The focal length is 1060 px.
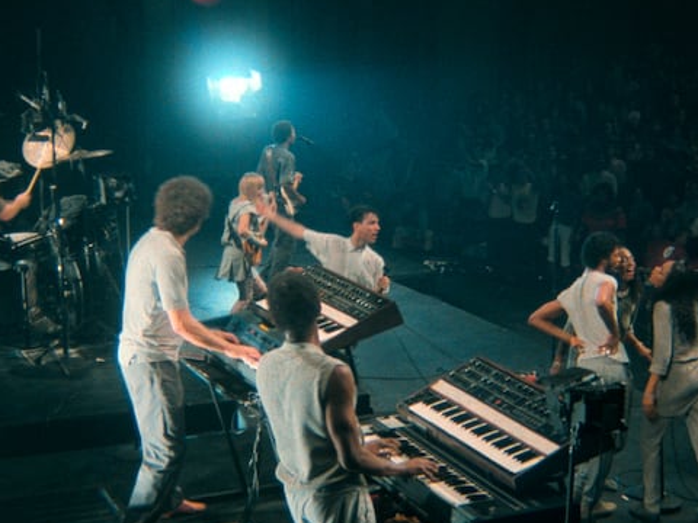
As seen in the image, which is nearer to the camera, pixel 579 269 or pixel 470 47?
pixel 579 269

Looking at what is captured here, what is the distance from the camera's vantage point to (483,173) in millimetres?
13782

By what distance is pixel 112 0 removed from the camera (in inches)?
602

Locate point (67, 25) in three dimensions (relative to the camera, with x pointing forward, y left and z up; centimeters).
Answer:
(1503, 394, 331)

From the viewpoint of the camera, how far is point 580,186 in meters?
12.4

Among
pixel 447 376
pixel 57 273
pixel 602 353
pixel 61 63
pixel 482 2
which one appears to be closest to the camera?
pixel 447 376

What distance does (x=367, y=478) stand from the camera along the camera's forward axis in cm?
414

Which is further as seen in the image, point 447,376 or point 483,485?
point 447,376

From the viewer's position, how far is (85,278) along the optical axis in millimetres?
8941

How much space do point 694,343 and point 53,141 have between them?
4.41m

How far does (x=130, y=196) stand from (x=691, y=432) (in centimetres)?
494

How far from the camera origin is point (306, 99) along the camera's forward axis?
18.1 metres

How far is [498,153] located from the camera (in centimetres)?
1429

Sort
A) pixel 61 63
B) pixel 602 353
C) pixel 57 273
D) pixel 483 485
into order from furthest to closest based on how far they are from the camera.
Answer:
pixel 61 63, pixel 57 273, pixel 602 353, pixel 483 485

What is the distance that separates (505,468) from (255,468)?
1.14 metres

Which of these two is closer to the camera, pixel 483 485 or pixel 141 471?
pixel 483 485

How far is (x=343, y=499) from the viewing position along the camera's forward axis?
362cm

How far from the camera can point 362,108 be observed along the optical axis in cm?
1874

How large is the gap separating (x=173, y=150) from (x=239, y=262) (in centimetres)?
883

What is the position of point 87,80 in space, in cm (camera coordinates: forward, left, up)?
(1521, 371, 257)

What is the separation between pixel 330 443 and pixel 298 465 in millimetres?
145

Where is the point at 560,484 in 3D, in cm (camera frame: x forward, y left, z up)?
(408, -82, -86)

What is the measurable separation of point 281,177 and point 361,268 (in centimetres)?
351
